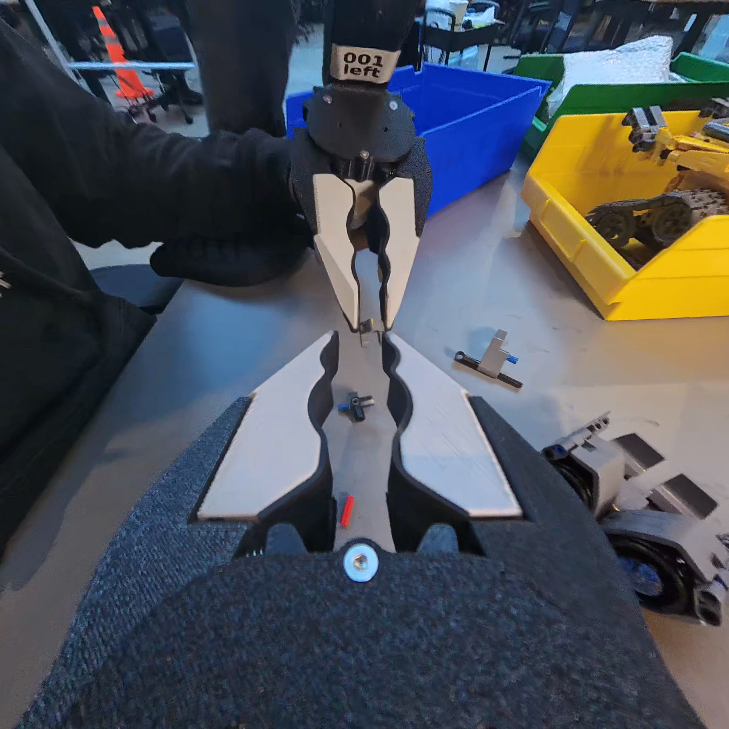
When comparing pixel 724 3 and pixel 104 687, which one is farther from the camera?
pixel 724 3

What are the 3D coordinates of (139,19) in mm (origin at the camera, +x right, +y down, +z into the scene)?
(-1671, -2565, 2272)

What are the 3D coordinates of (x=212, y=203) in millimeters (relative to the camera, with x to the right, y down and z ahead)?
(-150, -159, 301)

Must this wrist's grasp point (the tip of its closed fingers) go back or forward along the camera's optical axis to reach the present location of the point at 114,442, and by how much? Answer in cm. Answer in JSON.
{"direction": "forward", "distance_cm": 5.9}

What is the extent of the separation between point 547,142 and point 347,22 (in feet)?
0.919

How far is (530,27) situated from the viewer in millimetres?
3110

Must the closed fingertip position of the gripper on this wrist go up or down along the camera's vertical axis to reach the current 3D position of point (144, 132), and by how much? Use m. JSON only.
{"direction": "up", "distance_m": 0.205}

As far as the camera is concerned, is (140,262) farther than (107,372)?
Yes

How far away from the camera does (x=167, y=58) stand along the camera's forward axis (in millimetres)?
2474

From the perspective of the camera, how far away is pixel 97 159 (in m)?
0.271

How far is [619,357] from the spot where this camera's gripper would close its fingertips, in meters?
0.234

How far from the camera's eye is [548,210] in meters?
0.321

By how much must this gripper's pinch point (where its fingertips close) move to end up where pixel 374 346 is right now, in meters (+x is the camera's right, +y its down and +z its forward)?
(0.009, -0.001, 0.110)

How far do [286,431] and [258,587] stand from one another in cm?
3.8

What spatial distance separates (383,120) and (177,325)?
236 millimetres

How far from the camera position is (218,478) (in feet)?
0.228

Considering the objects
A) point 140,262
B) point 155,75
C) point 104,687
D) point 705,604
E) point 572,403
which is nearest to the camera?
point 104,687

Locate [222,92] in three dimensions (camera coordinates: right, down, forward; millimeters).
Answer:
(-429, -820, 924)

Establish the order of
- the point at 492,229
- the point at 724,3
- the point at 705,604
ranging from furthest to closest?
the point at 724,3
the point at 492,229
the point at 705,604

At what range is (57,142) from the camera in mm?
247

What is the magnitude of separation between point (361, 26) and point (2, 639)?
1.164 feet

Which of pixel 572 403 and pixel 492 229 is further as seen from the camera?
pixel 492 229

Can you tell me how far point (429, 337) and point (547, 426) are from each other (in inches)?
4.42

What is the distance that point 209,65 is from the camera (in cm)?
88.7

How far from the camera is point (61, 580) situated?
0.536 feet

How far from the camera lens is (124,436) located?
0.702 feet

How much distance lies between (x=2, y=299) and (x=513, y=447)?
262 millimetres
